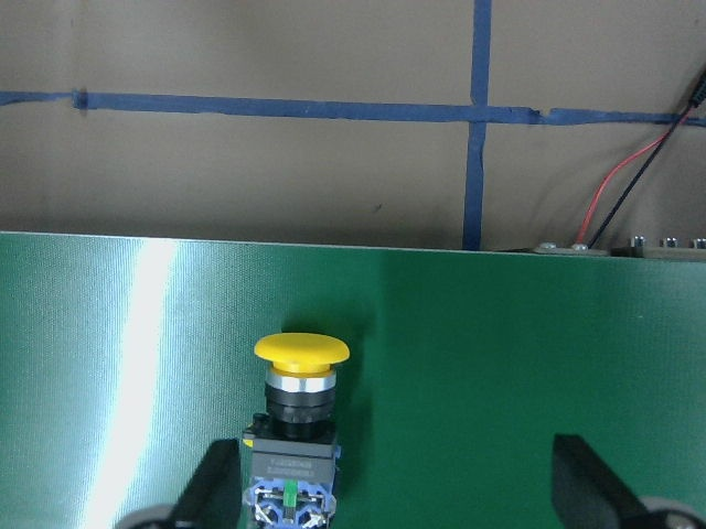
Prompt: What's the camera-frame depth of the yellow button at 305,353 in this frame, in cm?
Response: 20.6 centimeters

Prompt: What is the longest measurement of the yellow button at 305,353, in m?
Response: 0.038 meters

